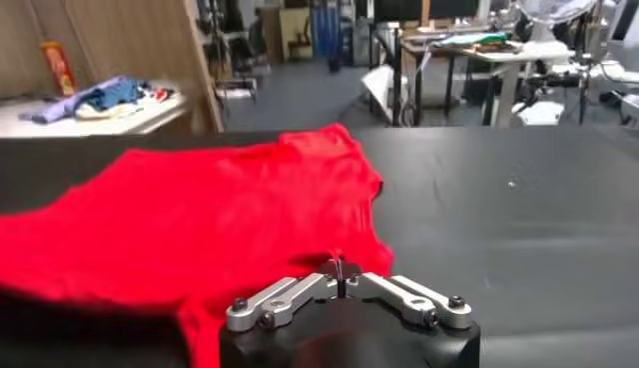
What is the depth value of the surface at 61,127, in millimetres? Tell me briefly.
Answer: Looking through the camera, the surface at 61,127 is about 943 mm away.
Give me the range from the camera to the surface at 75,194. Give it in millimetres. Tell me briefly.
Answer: The range from the camera to the surface at 75,194 is 485 mm.
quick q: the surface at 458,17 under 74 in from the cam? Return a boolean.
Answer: false
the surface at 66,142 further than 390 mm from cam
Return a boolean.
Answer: true
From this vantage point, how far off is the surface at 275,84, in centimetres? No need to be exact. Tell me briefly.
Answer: From where the picture was taken, the surface at 275,84 is about 520 cm away.
